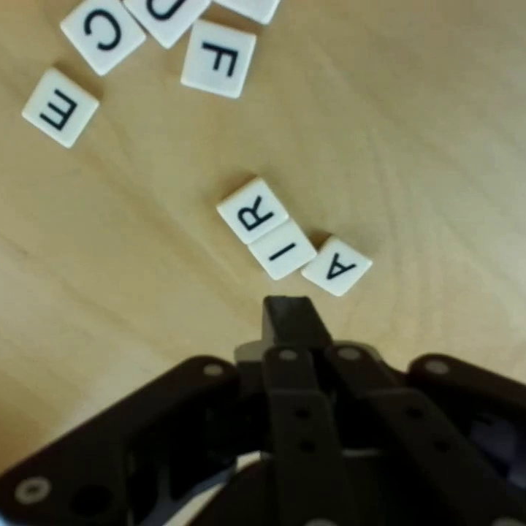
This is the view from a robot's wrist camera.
- Which horizontal direction must the tile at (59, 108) itself travel to be centred in the picture? Return JSON.
- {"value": "right"}
- Is the tile narrow enough to fit between gripper fingers opened all the way to 1.3 inches? Return JSON.
- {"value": true}
